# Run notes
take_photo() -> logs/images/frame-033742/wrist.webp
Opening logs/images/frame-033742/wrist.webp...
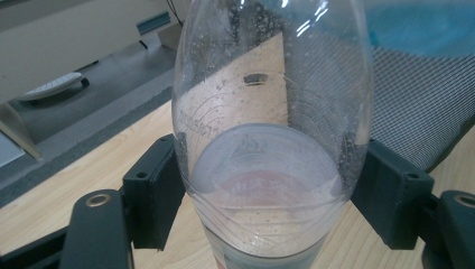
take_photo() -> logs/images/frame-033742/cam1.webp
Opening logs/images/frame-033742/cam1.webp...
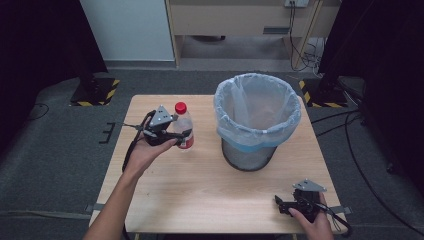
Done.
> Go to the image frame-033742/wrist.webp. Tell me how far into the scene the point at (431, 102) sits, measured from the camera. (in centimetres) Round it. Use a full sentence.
The estimated depth of the point at (431, 102) from the camera is 20 cm.
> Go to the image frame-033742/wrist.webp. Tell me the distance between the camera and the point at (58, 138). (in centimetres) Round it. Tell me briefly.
The camera depth at the point at (58, 138) is 138 cm.
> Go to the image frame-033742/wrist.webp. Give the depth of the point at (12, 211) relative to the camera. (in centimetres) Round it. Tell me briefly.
The point at (12, 211) sits 33 cm from the camera.
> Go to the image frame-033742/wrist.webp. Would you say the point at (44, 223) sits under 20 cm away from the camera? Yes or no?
no
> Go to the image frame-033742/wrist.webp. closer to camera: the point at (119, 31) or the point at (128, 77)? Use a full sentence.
Between the point at (119, 31) and the point at (128, 77), the one more in the foreground is the point at (119, 31).
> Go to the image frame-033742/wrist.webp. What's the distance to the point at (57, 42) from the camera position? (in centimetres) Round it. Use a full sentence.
Looking through the camera, the point at (57, 42) is about 113 cm away.
